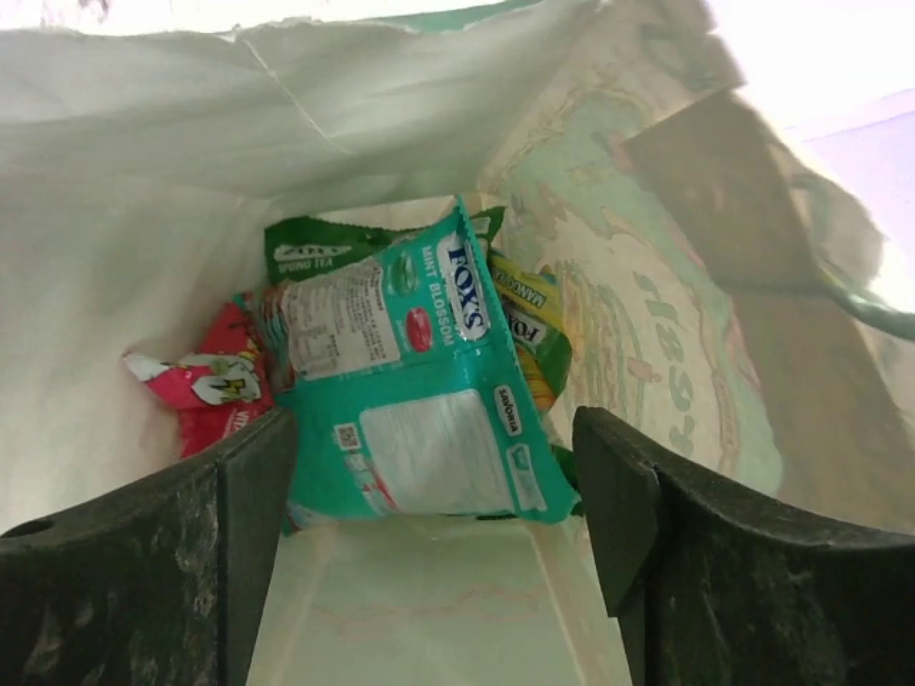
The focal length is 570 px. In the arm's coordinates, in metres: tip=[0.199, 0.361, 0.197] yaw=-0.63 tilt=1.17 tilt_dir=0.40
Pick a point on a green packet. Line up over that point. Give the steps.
Green packet: pixel (303, 246)
Spot straight below the gripper: (215, 399)
Error right in the image ≈ 0.073 m
Error up in the image ≈ 0.077 m
Image right, in the arm's axes = (cos(yaw), sin(yaw)) = (cos(-0.63), sin(-0.63)) = (0.808, -0.589)
Image up, in the arm's axes = (-sin(yaw), cos(yaw)) = (0.589, 0.808)
Move = error right × image right + error up × image up = 0.073 × (0.808, -0.589) + 0.077 × (0.589, 0.808) = (0.104, 0.019) m
New position = tip + move = (0.199, 0.361) + (0.104, 0.019) = (0.303, 0.380) m
Length of the move = √(0.104² + 0.019²) = 0.106 m
Already lined up (within 0.02 m)? 0.106 ≥ 0.02, so no
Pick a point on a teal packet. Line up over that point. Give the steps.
Teal packet: pixel (398, 378)
Spot straight below the gripper: (215, 399)
Error right in the image ≈ 0.056 m
Error up in the image ≈ 0.008 m
Image right, in the arm's axes = (cos(yaw), sin(yaw)) = (cos(-0.63), sin(-0.63)) = (0.808, -0.589)
Image up, in the arm's axes = (-sin(yaw), cos(yaw)) = (0.589, 0.808)
Move = error right × image right + error up × image up = 0.056 × (0.808, -0.589) + 0.008 × (0.589, 0.808) = (0.050, -0.027) m
New position = tip + move = (0.199, 0.361) + (0.050, -0.027) = (0.249, 0.334) m
Length of the move = √(0.050² + (-0.027)²) = 0.057 m
Already lined up (within 0.02 m)? 0.057 ≥ 0.02, so no
